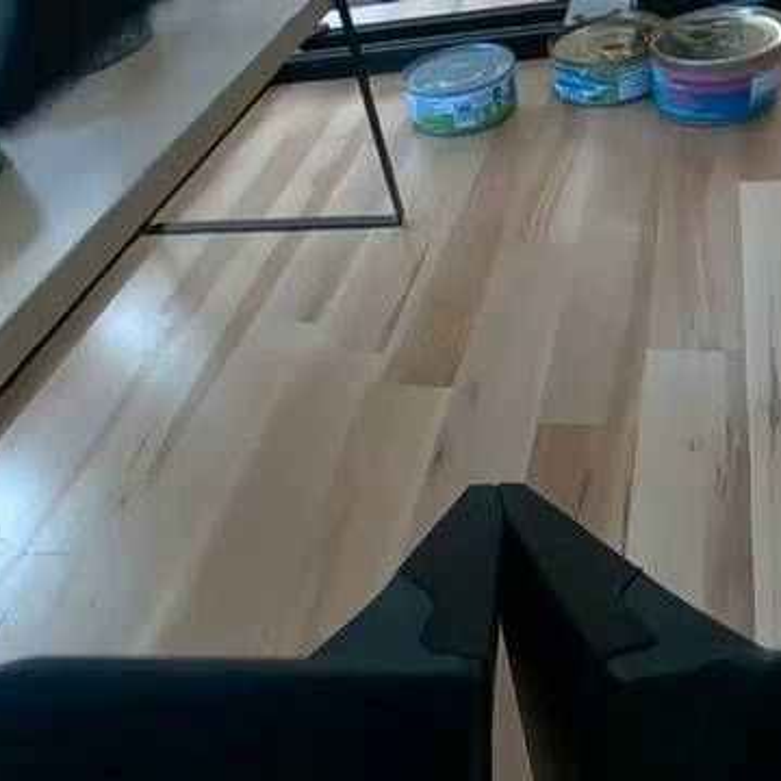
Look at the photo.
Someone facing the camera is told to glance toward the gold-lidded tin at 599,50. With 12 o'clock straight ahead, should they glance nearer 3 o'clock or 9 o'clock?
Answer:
9 o'clock
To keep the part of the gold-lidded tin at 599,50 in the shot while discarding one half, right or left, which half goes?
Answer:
Left
